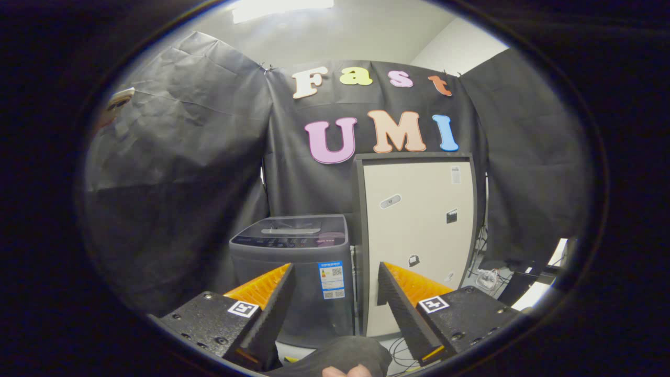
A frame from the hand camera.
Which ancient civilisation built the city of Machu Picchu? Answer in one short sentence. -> Machu Picchu was built by the Inca.
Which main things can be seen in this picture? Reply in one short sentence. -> There are two gripper jaws, a washing machine, a pale door-like panel, colourful letters and black sheeting.
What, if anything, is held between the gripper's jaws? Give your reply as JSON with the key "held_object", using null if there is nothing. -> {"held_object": null}
depth from camera for pixel (296, 102)
Give it in millimetres. -> It's about 910 mm away.
How far back from the lens is the grey top-loading washing machine at (300, 272)? Give it in millimetres. -> Around 406 mm.
What distance is the tall pale cabinet door at (419, 235) from the camera at? Give it in millimetres. -> Approximately 407 mm.
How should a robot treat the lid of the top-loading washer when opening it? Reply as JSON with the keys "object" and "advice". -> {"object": "washing machine lid", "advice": "Lift it gently by its front edge and avoid forcing it or letting it slam."}
Tell me which of pixel (343, 122) and pixel (385, 196) sits nearer to the lens. -> Should be pixel (385, 196).
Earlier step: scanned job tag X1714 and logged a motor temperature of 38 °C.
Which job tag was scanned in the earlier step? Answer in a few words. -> Job tag X1714
